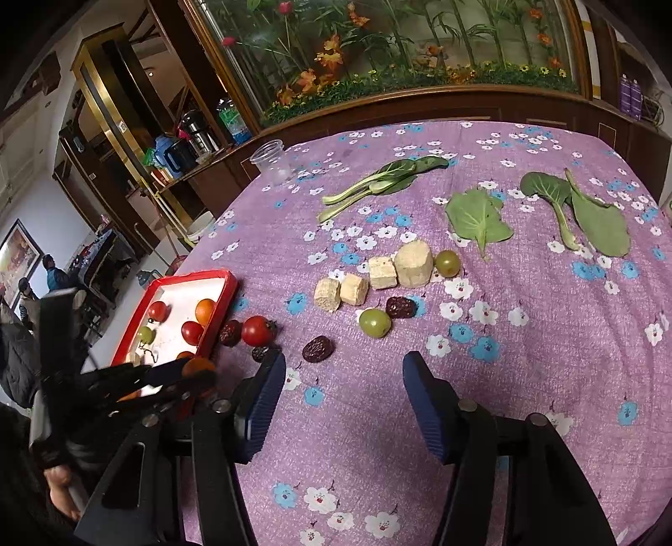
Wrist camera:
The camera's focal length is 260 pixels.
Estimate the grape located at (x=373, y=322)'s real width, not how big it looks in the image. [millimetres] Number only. 28
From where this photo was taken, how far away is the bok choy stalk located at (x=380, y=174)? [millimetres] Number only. 364
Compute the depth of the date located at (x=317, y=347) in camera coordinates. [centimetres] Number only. 21.6
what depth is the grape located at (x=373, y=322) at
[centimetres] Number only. 20.7
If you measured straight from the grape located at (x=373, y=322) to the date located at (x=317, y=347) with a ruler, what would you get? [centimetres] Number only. 5.3
